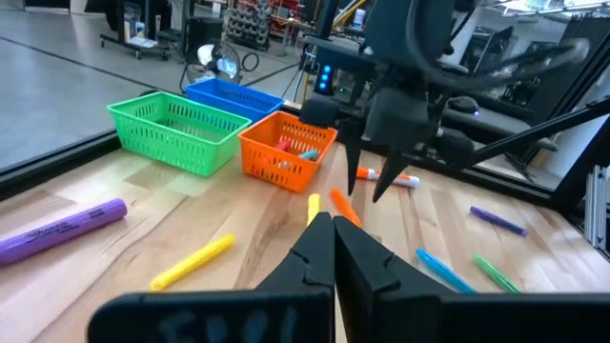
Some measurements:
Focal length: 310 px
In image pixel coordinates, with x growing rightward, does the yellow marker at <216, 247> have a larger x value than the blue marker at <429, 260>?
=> no
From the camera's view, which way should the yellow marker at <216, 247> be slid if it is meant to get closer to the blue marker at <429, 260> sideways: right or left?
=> right
